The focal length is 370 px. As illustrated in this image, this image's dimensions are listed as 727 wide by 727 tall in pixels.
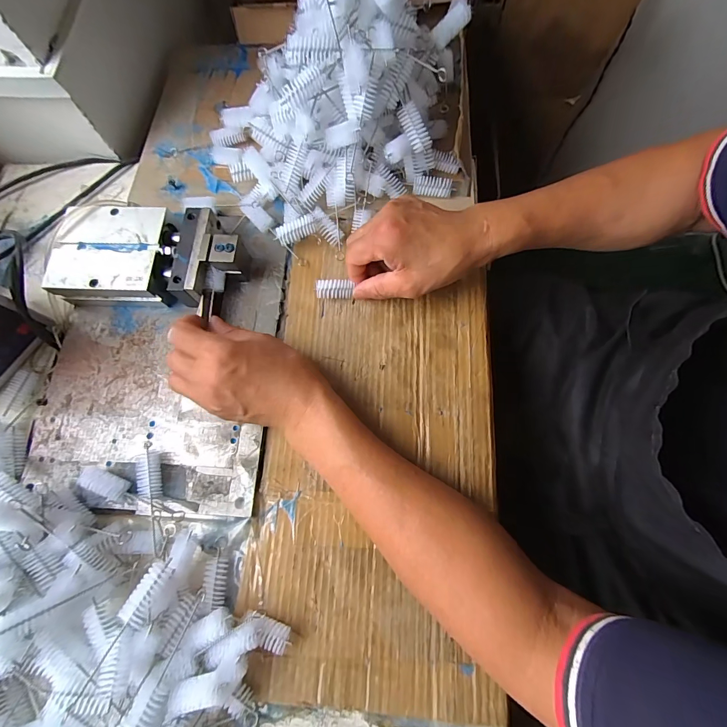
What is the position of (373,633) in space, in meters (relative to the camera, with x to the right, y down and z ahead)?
(0.008, 0.222, 0.304)

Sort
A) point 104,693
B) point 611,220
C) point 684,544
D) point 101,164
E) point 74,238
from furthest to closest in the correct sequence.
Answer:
point 101,164, point 74,238, point 611,220, point 104,693, point 684,544

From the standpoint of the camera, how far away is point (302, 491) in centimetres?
33.7

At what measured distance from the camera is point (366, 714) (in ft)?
0.942

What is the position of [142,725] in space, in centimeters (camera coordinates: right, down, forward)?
(-15.0, 24.6, 25.0)

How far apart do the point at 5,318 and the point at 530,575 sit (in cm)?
50.9

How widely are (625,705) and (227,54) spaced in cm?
75.5

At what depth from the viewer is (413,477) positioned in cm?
28.8

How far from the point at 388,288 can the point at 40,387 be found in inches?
14.88

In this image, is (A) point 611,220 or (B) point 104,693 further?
(A) point 611,220

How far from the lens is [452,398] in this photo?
353 mm

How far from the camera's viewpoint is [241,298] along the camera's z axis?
0.390 meters

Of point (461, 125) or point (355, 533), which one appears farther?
point (461, 125)

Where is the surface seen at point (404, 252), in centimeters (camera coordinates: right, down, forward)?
(3.4, -9.4, 31.2)

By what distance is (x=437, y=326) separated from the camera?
37.6cm

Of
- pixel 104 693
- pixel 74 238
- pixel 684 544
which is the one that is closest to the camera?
pixel 684 544

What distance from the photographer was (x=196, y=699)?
0.258 metres

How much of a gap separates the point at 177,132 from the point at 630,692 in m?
0.656

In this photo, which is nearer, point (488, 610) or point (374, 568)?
point (488, 610)

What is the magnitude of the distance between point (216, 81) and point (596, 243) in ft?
1.700

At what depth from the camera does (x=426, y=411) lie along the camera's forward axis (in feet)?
1.153

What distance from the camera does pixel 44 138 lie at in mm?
455

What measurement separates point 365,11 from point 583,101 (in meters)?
0.655
